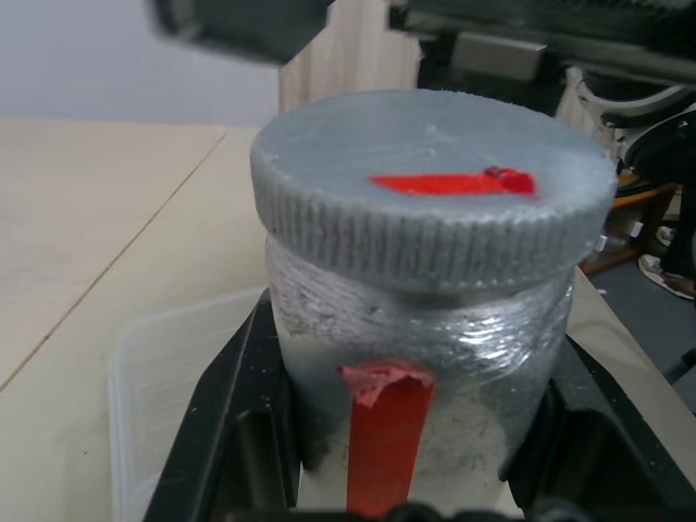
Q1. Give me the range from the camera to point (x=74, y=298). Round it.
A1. 29 centimetres.

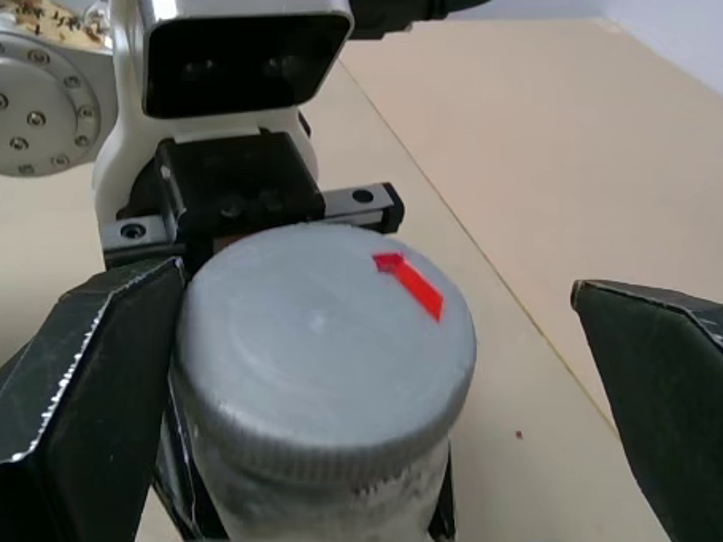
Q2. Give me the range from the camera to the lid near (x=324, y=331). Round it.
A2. 10 centimetres.

